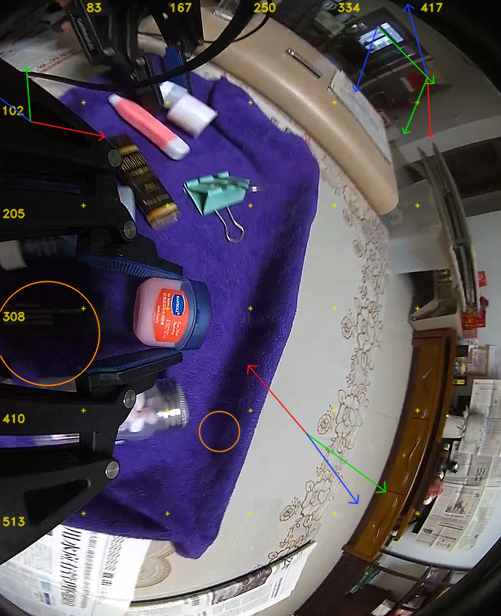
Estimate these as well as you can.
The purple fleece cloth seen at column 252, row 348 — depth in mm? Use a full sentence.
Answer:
The purple fleece cloth seen at column 252, row 348 has a depth from the camera of 154 millimetres.
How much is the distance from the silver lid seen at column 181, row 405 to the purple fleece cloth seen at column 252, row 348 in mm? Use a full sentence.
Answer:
The real-world distance between the silver lid seen at column 181, row 405 and the purple fleece cloth seen at column 252, row 348 is approximately 60 millimetres.
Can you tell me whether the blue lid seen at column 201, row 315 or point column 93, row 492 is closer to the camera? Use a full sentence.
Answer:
The nearer to the camera, of the blue lid seen at column 201, row 315 and point column 93, row 492, is point column 93, row 492.
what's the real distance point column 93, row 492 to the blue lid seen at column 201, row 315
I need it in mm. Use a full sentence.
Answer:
Point column 93, row 492 and the blue lid seen at column 201, row 315 are 91 millimetres apart.
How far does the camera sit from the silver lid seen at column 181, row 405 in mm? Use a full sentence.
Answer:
In camera coordinates, the silver lid seen at column 181, row 405 has a depth of 112 millimetres.
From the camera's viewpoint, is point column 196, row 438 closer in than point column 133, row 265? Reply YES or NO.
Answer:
NO
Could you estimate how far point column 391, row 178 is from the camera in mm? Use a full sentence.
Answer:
The distance between the camera and point column 391, row 178 comes out to 345 millimetres.
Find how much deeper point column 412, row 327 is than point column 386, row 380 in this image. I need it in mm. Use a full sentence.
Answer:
The extra depth of point column 412, row 327 over point column 386, row 380 is 356 millimetres.
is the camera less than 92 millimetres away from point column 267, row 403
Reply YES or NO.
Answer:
NO
